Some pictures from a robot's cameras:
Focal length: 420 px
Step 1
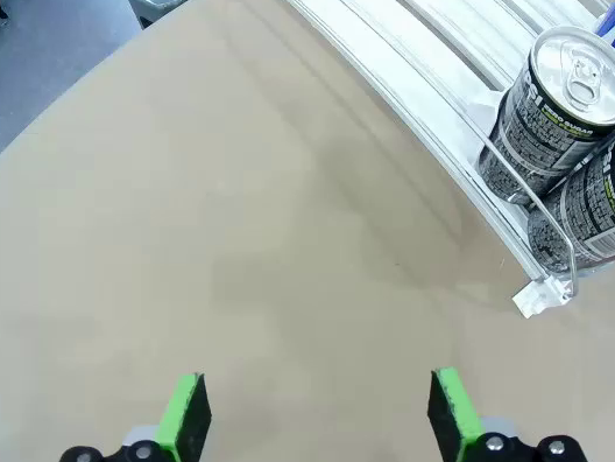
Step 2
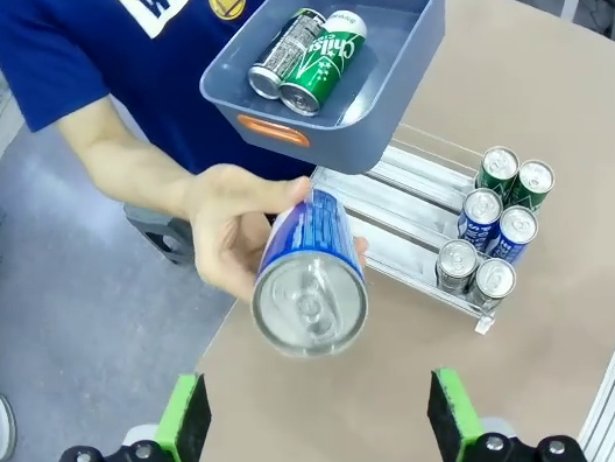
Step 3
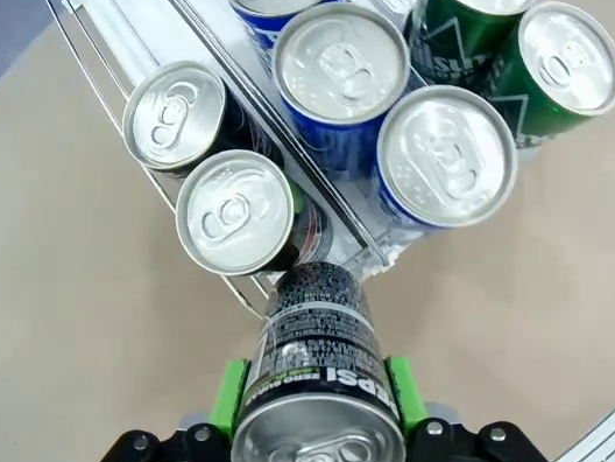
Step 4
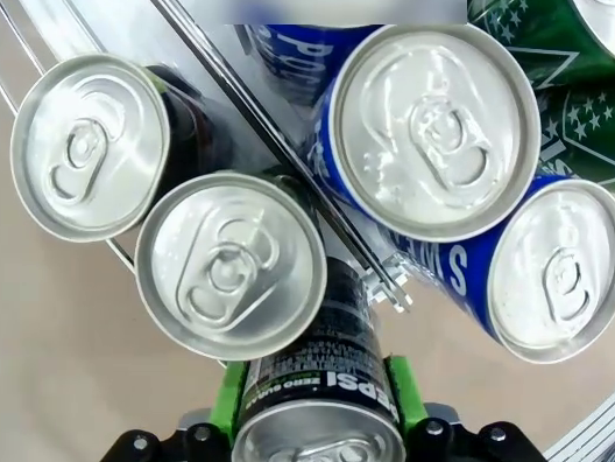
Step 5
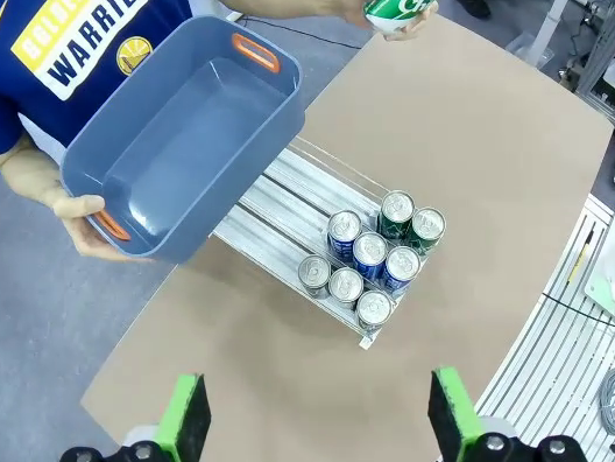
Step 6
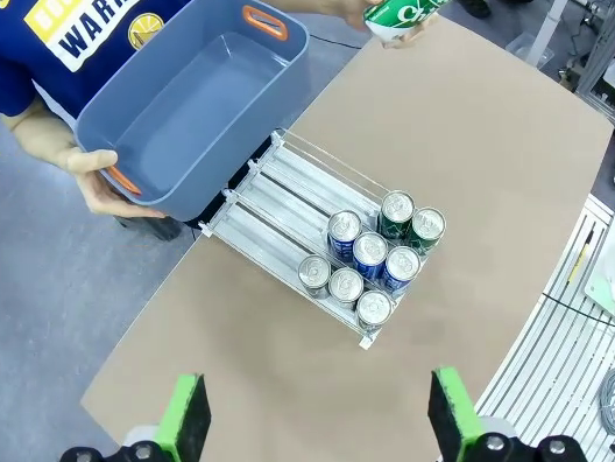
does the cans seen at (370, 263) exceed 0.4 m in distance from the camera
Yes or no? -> yes
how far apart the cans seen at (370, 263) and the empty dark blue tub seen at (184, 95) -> approx. 0.374 m
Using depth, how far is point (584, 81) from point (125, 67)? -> approx. 1.924 m
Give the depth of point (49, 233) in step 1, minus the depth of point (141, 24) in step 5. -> -0.271 m
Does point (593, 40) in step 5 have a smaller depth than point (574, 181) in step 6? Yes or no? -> no
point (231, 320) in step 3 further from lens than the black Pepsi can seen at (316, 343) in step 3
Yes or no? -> yes
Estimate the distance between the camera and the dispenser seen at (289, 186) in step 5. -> approx. 0.802 m
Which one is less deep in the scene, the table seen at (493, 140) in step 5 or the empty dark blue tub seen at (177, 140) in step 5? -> the empty dark blue tub
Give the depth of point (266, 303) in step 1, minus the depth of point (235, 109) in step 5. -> -0.313 m
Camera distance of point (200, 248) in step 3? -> approx. 0.167 m
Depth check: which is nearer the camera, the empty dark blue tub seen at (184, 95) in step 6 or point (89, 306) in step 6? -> the empty dark blue tub seen at (184, 95) in step 6
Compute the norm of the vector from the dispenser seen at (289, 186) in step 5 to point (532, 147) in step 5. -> approx. 0.518 m
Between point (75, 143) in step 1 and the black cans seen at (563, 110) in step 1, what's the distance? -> approx. 0.354 m
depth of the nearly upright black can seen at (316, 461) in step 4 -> approx. 0.099 m
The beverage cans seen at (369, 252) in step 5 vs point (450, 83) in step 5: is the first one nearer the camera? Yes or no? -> yes
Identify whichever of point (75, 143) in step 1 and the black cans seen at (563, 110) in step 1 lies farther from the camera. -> point (75, 143) in step 1
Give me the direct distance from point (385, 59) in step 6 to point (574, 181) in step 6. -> approx. 0.493 m
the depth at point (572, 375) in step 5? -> approx. 0.757 m
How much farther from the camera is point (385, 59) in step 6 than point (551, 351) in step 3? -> 0.610 m
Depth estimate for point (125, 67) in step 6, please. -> approx. 0.509 m
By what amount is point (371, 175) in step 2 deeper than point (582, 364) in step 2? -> approx. 0.194 m
